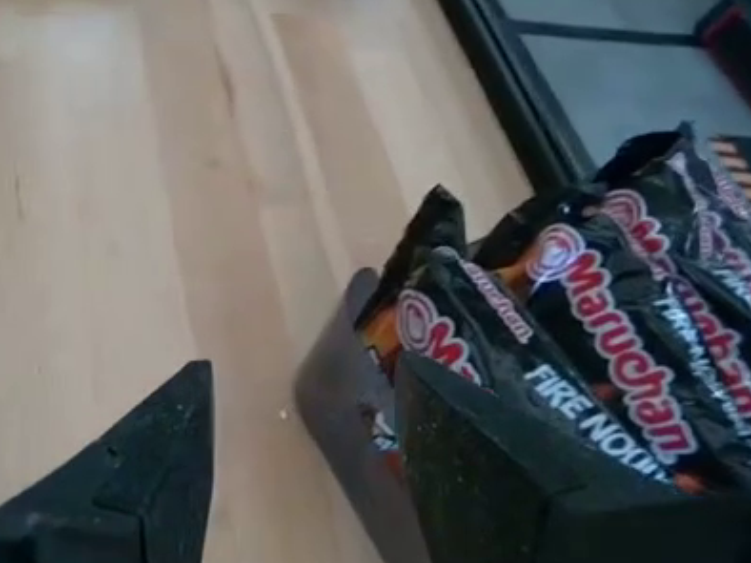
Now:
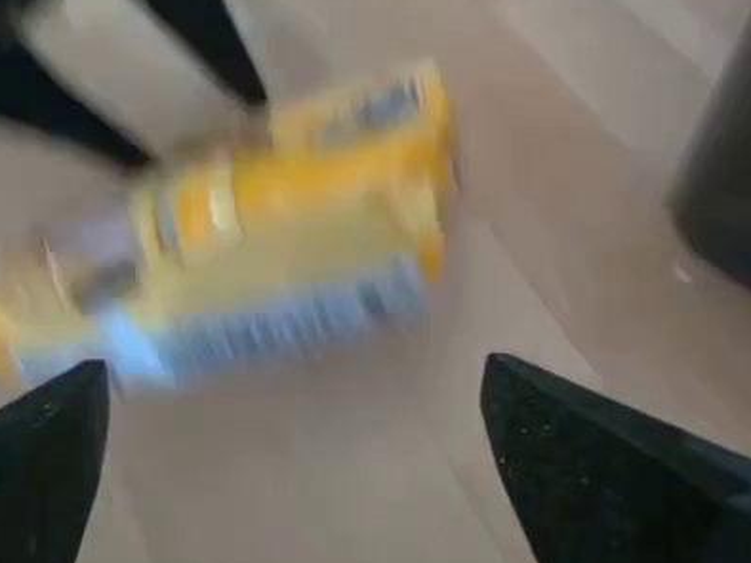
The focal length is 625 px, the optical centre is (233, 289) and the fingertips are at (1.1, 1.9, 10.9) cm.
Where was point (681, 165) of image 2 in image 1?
[309, 354]
